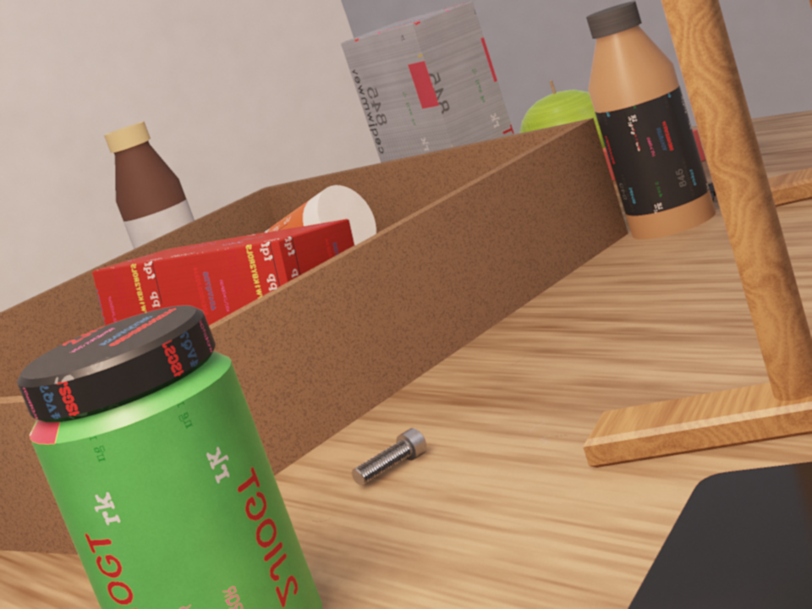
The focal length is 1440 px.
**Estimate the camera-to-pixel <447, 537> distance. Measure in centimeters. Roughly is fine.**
About 53 centimetres

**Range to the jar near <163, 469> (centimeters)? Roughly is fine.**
About 44 centimetres

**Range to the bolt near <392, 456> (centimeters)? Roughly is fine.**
About 61 centimetres

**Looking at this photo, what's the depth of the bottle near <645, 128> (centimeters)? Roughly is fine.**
About 83 centimetres

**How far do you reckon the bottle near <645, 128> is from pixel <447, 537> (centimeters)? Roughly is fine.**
About 38 centimetres

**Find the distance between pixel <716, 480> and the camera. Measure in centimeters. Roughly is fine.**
About 48 centimetres

